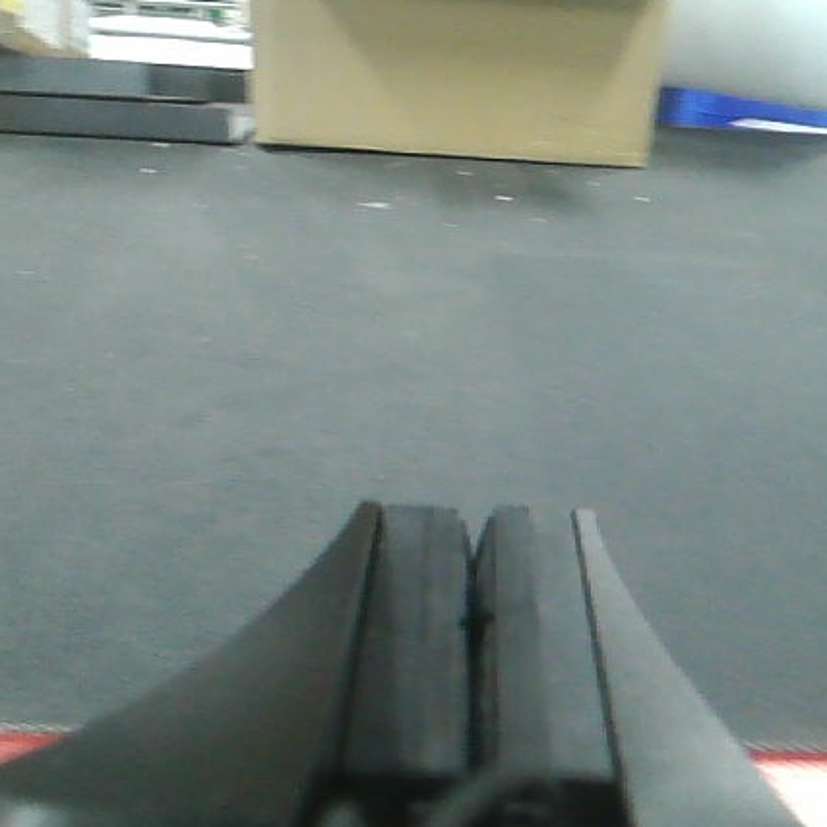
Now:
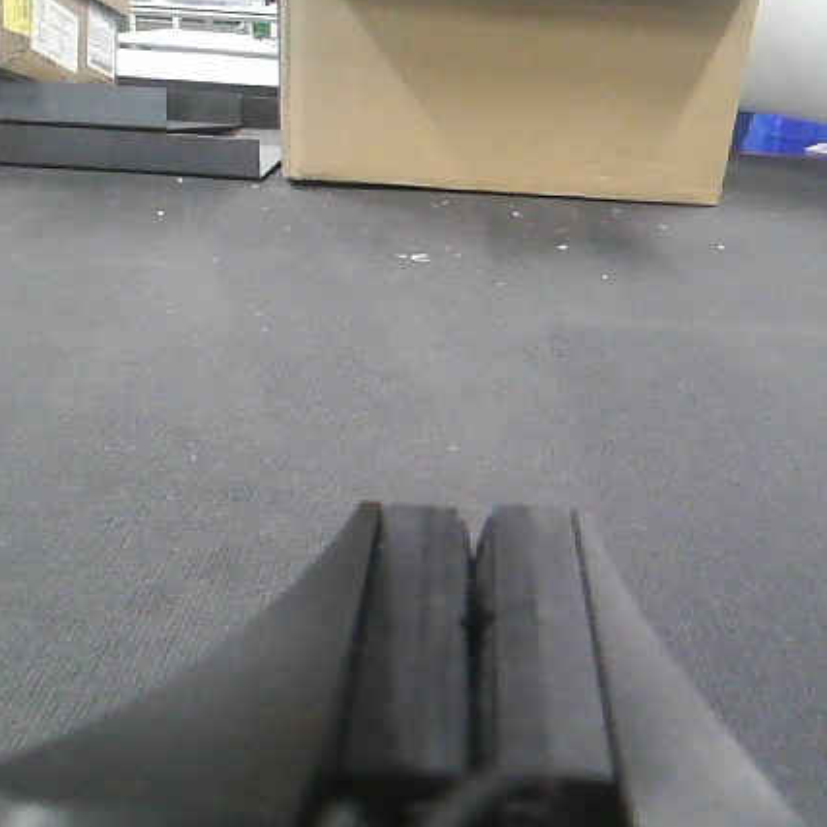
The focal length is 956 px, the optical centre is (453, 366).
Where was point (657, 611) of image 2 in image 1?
[566, 436]
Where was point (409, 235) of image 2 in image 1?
[369, 193]
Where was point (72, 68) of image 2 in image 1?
[56, 45]
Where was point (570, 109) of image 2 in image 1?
[511, 81]
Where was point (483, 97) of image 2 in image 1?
[433, 70]
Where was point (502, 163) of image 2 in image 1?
[451, 130]
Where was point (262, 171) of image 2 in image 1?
[236, 137]
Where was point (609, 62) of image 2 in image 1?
[545, 39]
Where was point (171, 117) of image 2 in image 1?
[149, 89]
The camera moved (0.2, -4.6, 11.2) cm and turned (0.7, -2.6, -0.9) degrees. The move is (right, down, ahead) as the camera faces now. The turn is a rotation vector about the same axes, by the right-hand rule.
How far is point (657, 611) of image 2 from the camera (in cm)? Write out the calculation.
In image 1: (566, 436)
Lens distortion: small
Without the rotation = (566, 436) rotated by (-0.7, 2.6, 0.9) degrees = (609, 450)
Disparity in y = 450 - 611 = -161 px
Pixels from centre = 450 - 366 = 84 px
Depth = (focal length × move down - pixels from centre × move ahead) / disparity = (956 × (-4.6) - 84 × 11.2) / (-161) = (-4397.6 - 940.8) / (-161) = -5338.4 / (-161) = 33.2 cm
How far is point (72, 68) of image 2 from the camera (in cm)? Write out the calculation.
In image 1: (56, 45)
Lens distortion: small
Without the rotation = (56, 45) rotated by (-0.7, 2.6, 0.9) degrees = (112, 58)
Disparity in x = 112 - 72 = 40 px
Pixels from centre = 112 - 453 = -341 px
Depth = (focal length × move right - pixels from centre × move ahead) / disparity = (956 × 0.2 - (-341) × 11.2) / 40 = (191.2 - (-3819.2)) / 40 = 4010.4 / 40 = 100.3 cm
